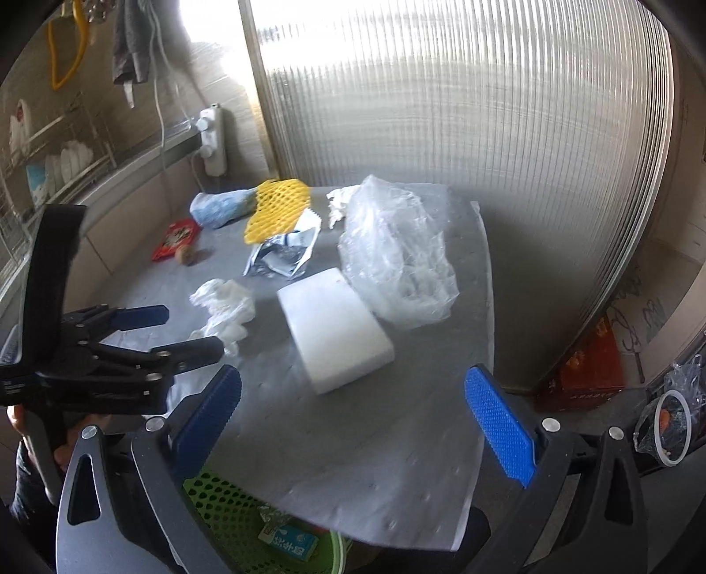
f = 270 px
1. Where along the depth axis is pixel <245, 364>, counting from the camera?
Roughly 8.2 inches.
2. Distance of pixel <424, 317> from camera < 18 inches?
Yes.
3. Which is closer to where the photo was taken from, pixel <334, 300> or pixel <324, 217>?
Pixel <334, 300>.
4. What distance is pixel <270, 431> from the camera at?
Roughly 6.6 inches.
5. Pixel <263, 285> vs pixel <289, 202>: is the first one nearer the camera?
Yes.
